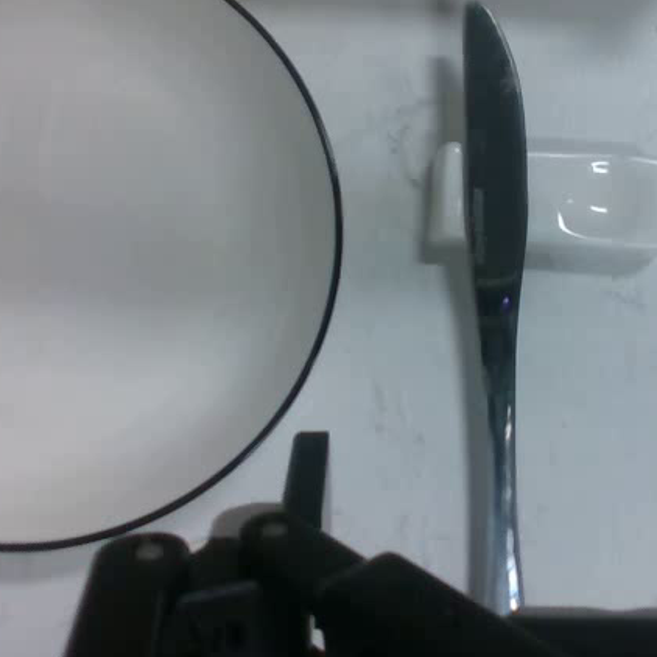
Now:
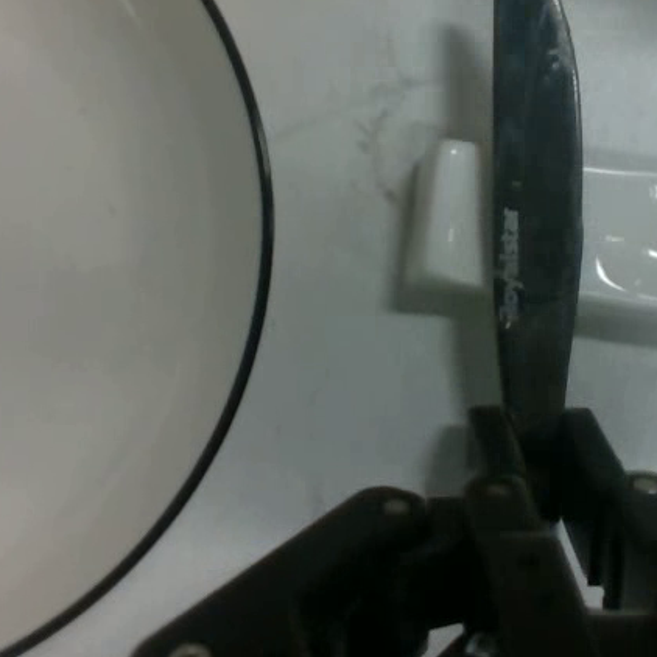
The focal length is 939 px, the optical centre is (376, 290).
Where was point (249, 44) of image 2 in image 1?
[309, 86]
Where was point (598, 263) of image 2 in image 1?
[560, 218]
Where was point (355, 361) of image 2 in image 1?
[399, 299]
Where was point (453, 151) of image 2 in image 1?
[456, 150]
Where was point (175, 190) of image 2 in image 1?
[268, 191]
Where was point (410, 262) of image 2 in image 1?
[431, 229]
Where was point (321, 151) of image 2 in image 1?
[364, 156]
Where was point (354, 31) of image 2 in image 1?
[380, 71]
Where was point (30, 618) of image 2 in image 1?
[203, 475]
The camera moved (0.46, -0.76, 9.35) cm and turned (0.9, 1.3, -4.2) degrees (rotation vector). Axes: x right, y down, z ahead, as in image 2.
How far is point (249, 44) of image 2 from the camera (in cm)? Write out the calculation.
In image 1: (309, 86)
Lens distortion: small
With the camera's turn undone = (309, 86) rotated by (-0.9, -1.3, 4.2) degrees = (302, 96)
Shift in x = 302 - 249 = 53 px
Pixels from centre = 302 - 376 = -74 px
Depth = (focal length * move right - pixels from centre * move ahead) / shift = (939 * 0.46 - (-74) * 9.35) / 53 = (431.94 - (-691.9)) / 53 = 1123.84 / 53 = 21.2 cm
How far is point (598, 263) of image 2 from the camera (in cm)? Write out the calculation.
In image 1: (560, 218)
Lens distortion: small
With the camera's turn undone = (560, 218) rotated by (-0.9, -1.3, 4.2) degrees = (542, 246)
Shift in x = 542 - 598 = -56 px
Pixels from centre = 542 - 376 = 166 px
Depth = (focal length * move right - pixels from centre * move ahead) / shift = (939 * 0.46 - 166 * 9.35) / (-56) = (431.94 - 1552.1) / (-56) = -1120.16 / (-56) = 20.0 cm
